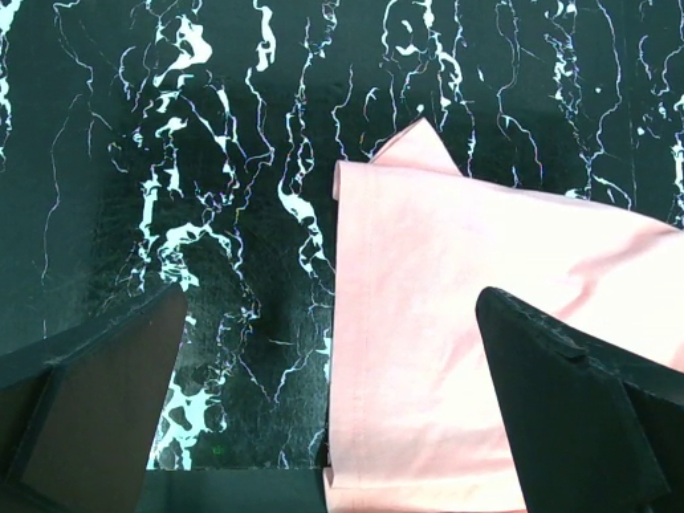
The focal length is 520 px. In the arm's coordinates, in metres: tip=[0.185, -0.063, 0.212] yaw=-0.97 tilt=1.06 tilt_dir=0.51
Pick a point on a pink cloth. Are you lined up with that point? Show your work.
Pink cloth: pixel (419, 476)
Where the gripper would land if it went straight down: (284, 320)
Offset right in the image: about 0.091 m
Offset up in the image: about -0.100 m
Image right, in the arm's axes = (cos(yaw), sin(yaw)) = (cos(-0.97), sin(-0.97)) = (0.565, -0.825)
Image up, in the arm's axes = (-sin(yaw), cos(yaw)) = (0.825, 0.565)
Move = offset right * image right + offset up * image up = 0.091 * (0.565, -0.825) + (-0.100) * (0.825, 0.565) = (-0.031, -0.132) m
Target = tip + move = (0.185, -0.063) + (-0.031, -0.132) = (0.154, -0.195) m
Distance to move = sqrt((-0.031)^2 + (-0.132)^2) = 0.136 m
Lined up (within 0.02 m)? 0.136 >= 0.02, so no
